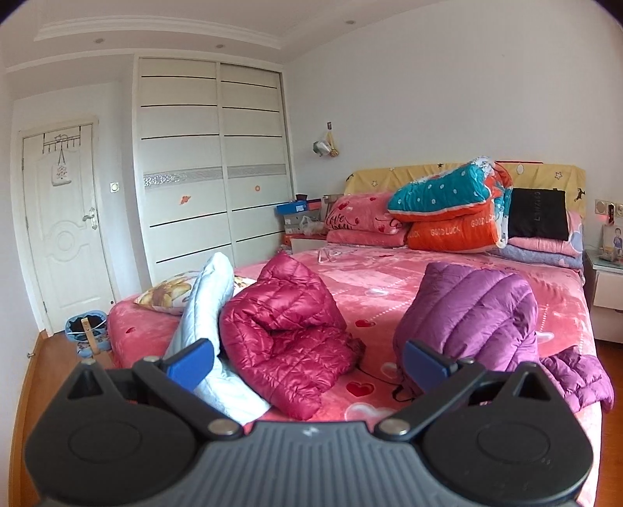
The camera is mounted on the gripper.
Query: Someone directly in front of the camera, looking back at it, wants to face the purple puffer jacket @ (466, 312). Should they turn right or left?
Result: left
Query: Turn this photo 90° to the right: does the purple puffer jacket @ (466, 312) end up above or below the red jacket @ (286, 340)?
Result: below
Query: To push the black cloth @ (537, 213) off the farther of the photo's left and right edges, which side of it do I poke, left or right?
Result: right
